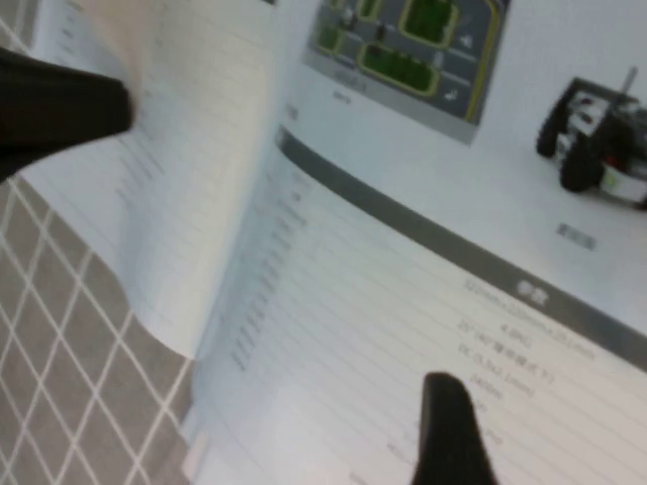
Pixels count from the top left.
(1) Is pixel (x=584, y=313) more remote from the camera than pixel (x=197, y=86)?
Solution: nope
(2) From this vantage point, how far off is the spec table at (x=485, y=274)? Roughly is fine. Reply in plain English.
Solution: That's 16 cm.
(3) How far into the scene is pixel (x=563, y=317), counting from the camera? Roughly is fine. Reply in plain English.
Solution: That's 15 cm.
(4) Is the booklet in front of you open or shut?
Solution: open
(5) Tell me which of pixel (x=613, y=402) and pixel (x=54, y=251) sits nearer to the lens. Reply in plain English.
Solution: It looks like pixel (x=613, y=402) is nearer.
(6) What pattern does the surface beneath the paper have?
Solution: grey with a light criss-cross grid
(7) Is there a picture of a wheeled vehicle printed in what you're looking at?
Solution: Yes, a small wheeled vehicle is pictured near the right edge.
